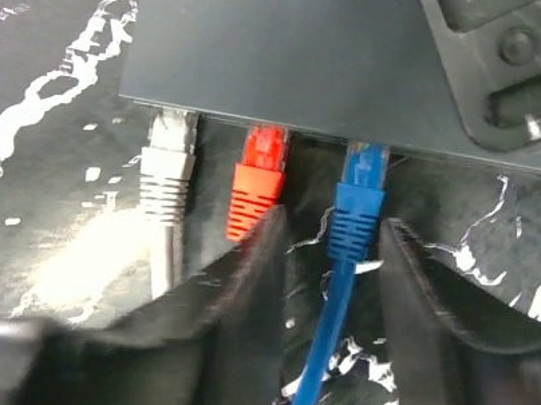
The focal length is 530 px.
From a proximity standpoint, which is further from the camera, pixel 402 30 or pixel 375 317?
pixel 375 317

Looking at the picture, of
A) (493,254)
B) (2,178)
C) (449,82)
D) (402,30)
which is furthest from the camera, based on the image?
(2,178)

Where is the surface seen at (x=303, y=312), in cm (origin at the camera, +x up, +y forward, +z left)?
(-3.3, 16.3, -1.0)

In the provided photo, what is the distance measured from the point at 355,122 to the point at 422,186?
0.04m

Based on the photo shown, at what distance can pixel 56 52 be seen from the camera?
0.18 m

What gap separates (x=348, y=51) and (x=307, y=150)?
0.04 meters

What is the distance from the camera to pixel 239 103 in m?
0.14

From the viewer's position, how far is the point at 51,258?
17.6cm

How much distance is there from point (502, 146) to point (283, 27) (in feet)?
0.31

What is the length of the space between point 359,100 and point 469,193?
0.05m

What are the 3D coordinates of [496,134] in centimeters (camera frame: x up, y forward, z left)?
(0.8, 5.8, -2.6)

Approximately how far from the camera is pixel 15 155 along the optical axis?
178 millimetres

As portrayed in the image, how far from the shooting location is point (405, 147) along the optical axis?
0.443 feet

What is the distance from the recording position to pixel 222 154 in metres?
0.17

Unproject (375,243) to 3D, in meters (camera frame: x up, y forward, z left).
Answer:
(-0.013, 0.159, -0.032)

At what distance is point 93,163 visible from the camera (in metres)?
0.17

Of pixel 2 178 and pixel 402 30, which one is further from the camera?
pixel 2 178

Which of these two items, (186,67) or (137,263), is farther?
(137,263)

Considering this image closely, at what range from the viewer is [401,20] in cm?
13.4

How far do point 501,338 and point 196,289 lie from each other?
52mm

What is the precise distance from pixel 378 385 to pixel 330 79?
0.304 ft

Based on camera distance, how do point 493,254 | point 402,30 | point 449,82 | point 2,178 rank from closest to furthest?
point 449,82 < point 402,30 < point 493,254 < point 2,178

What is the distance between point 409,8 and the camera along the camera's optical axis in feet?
0.44
